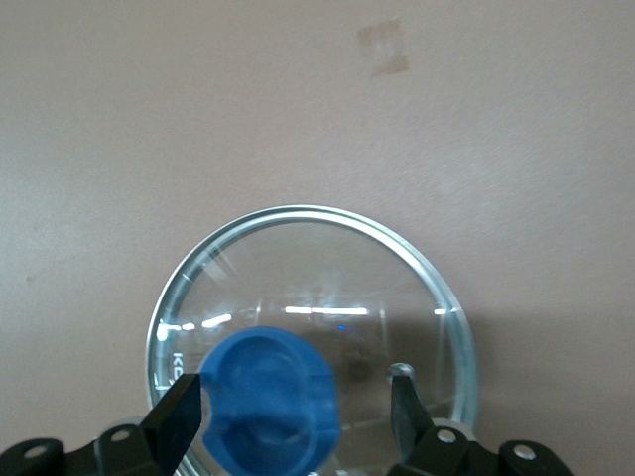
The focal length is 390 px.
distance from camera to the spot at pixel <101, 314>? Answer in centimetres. about 22.8 cm
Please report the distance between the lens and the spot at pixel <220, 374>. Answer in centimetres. about 15.7 cm
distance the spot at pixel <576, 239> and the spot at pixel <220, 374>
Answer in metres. about 0.168 m
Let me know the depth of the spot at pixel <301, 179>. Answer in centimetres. about 20.4 cm
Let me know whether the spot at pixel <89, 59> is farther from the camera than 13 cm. yep
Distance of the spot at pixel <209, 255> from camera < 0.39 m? yep
